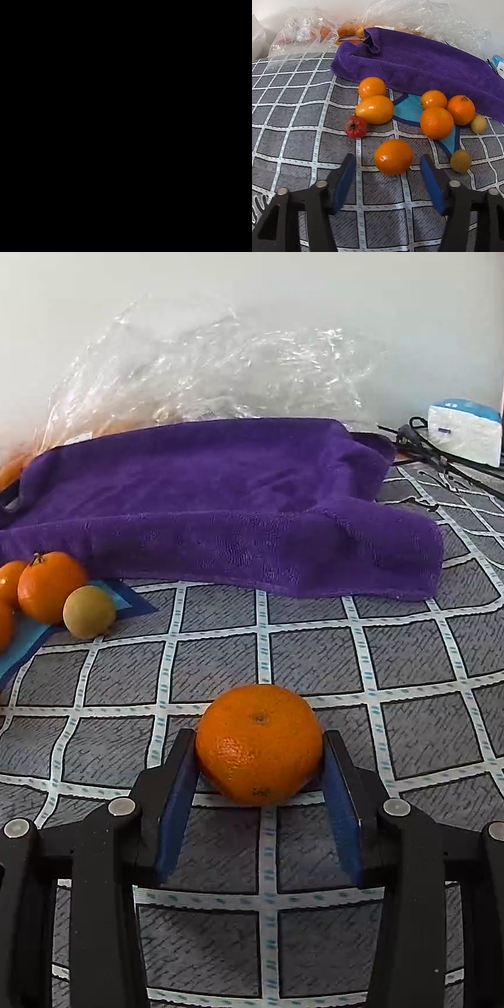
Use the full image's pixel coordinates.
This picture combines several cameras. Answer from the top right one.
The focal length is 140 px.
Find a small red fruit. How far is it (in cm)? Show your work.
Location: (355, 126)
Edge pixels: (351, 137), (361, 117)
Size in the image = √((361 − 351)² + (137 − 117)²) = 22 px
True size ≈ 2.2 cm
Distance = focal length × true size ÷ size in the image = 140 × 2.2 ÷ 22 = 14.0 cm
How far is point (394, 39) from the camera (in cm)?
30.8
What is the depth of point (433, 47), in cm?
31.5
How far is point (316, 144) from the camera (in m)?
0.12
